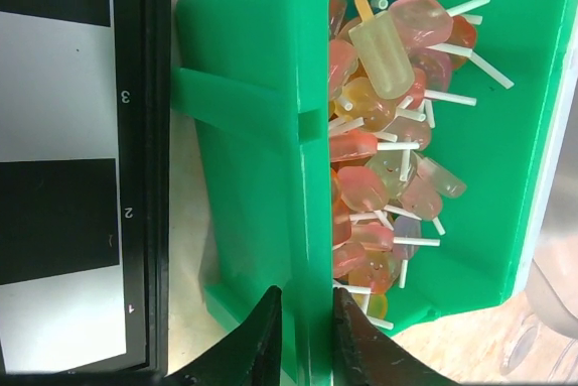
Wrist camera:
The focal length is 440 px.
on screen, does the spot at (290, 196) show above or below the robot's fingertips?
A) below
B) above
B
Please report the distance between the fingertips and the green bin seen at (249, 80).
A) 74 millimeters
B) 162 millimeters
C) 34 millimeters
A
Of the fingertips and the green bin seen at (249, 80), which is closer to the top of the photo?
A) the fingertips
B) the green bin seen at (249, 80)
B
